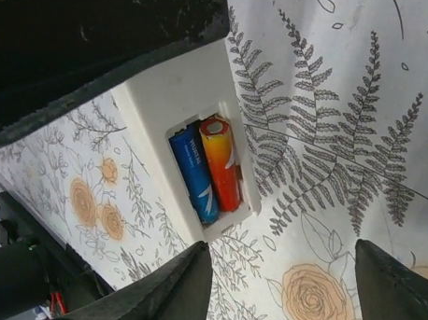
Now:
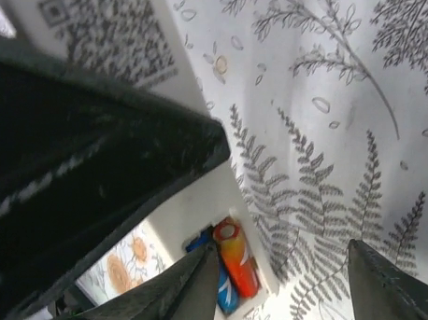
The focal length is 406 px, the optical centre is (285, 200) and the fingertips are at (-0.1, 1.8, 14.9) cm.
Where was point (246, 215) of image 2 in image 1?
[236, 116]
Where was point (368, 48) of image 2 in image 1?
out of view
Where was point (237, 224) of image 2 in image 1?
[226, 121]
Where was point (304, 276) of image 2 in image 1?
[289, 186]
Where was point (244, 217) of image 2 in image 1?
[233, 117]
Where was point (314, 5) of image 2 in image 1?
out of view
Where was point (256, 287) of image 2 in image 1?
[238, 201]
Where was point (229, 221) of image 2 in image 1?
[218, 117]
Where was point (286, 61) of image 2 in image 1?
out of view
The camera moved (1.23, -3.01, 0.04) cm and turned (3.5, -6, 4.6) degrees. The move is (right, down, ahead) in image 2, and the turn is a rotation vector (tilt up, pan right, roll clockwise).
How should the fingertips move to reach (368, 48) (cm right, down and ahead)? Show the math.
Match in image 1: out of view, so can't triangulate
Estimated depth ≈ 13.5 cm
Right of the camera = (x − centre x) × depth / focal length = (368 − 285) × 13.5 / 406 = 2.8 cm
Down from the camera = (y − centre y) × depth / focal length = (48 − 200) × 13.5 / 406 = -5.1 cm
Offset = (right, down, depth) − fingertips = (2.8, -5.1, 13.5) − (-0.1, 1.8, 14.9) = (2.9, -6.9, -1.4) cm
Is that point where the fingertips would close? no
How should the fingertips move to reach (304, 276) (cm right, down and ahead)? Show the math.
Match in image 1: (289, 186)
Lens distortion: small
With the camera's turn undone = (289, 186) rotated by (-3.5, 6, -4.6) degrees = (332, 209)
Parallax in y = 209 − 276 = -67 px
Pixels from centre = 209 − 200 = 9 px
Depth = (focal length × move down − pixels from centre × move ahead) / parallax = (406 × (-3.01) − 9 × 0.04) / (-67) = (-1222.06 − 0.36) / (-67) = -1222.42 / (-67) = 18.2 cm
Right of the camera = (x − centre x) × depth / focal length = (304 − 285) × 18.2 / 406 = 0.9 cm
Down from the camera = (y − centre y) × depth / focal length = (276 − 200) × 18.2 / 406 = 3.4 cm
Offset = (right, down, depth) − fingertips = (0.9, 3.4, 18.2) − (-0.1, 1.8, 14.9) = (1.0, 1.6, 3.3) cm
Is that point where the fingertips would close? no
